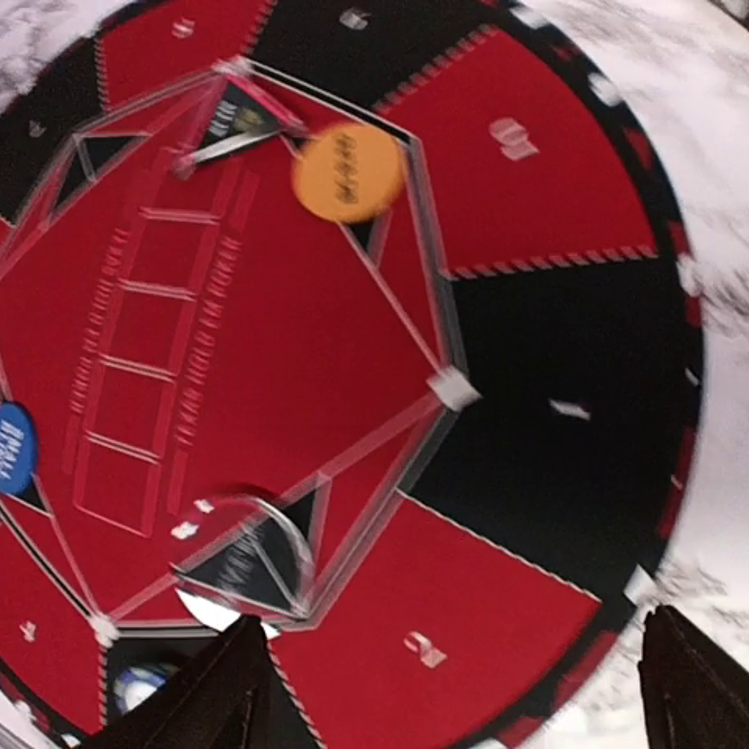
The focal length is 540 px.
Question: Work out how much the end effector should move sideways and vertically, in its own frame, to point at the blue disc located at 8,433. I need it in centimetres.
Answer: left 23.5 centimetres; down 3.7 centimetres

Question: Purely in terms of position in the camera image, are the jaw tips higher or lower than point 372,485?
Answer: lower

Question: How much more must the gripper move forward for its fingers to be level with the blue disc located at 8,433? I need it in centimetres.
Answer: about 12.0 centimetres

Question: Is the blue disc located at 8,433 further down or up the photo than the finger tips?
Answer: up

